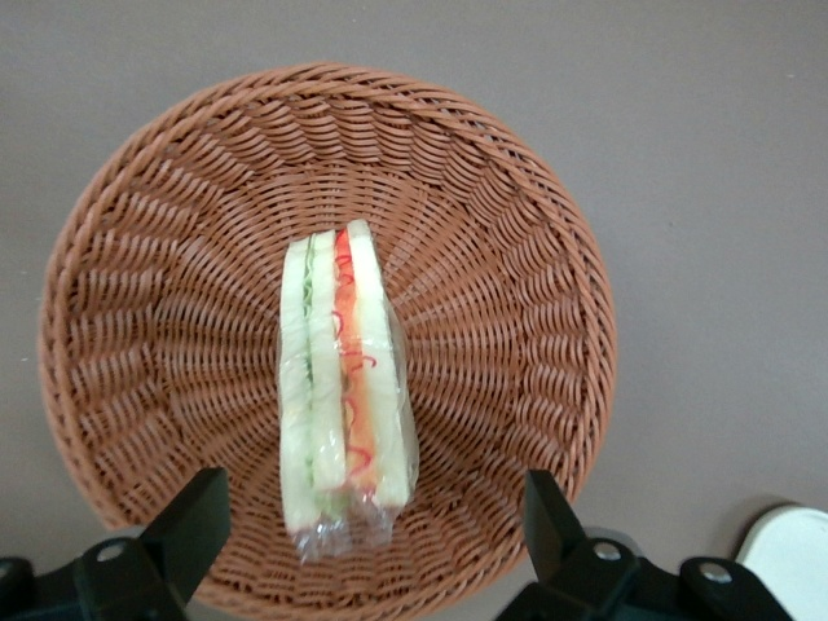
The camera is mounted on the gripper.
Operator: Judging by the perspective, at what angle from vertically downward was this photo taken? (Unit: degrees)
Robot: 6
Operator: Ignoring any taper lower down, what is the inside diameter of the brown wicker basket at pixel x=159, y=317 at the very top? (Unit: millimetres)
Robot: 271
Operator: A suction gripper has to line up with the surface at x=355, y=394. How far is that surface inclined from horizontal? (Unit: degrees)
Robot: 30
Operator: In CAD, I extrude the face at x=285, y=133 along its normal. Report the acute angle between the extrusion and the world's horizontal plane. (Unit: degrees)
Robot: 26
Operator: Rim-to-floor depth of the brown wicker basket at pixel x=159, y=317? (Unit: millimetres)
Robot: 48
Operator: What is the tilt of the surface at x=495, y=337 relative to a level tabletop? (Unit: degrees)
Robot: 5
